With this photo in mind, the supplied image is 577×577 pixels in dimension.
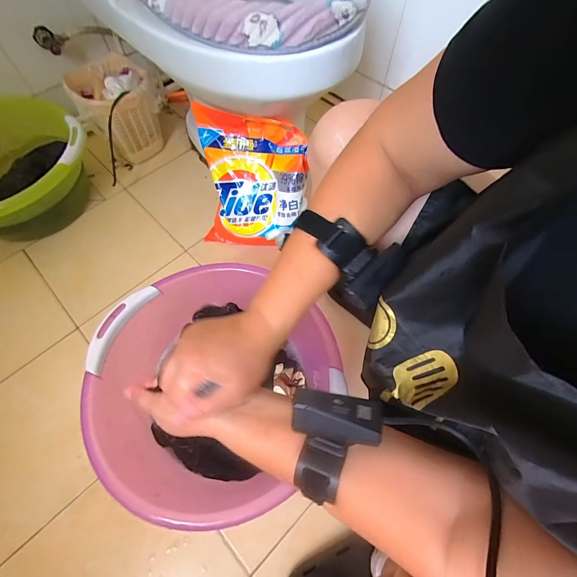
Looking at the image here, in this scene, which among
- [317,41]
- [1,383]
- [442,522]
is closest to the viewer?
[442,522]

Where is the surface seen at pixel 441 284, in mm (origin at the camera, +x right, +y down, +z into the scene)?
(107, -3, 219)

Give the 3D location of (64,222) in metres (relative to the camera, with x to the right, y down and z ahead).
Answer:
(-0.611, -0.179, 0.859)

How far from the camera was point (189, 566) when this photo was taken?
1.705 feet

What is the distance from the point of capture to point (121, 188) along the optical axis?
0.950 metres

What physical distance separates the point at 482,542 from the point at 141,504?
40.0 centimetres

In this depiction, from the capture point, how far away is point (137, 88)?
794mm

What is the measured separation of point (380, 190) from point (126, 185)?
35.77 inches

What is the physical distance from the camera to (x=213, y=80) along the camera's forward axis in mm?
553

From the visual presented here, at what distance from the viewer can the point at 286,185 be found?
67.2cm

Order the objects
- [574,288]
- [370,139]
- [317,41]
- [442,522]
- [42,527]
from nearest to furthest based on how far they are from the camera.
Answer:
1. [574,288]
2. [442,522]
3. [370,139]
4. [317,41]
5. [42,527]

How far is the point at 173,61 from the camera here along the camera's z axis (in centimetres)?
56.3

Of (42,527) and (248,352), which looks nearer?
(248,352)

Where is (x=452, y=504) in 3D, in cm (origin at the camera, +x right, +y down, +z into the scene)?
(11.3, 14.9, 21.6)

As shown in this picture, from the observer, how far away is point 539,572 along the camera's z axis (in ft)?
0.517

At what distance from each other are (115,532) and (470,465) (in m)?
0.603

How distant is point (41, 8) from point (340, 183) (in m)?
1.112

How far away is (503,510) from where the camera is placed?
0.190 metres

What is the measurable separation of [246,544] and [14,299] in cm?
76.0

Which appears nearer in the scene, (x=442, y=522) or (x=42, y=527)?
(x=442, y=522)

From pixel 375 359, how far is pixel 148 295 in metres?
0.428

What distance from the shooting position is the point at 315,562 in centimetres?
48.9
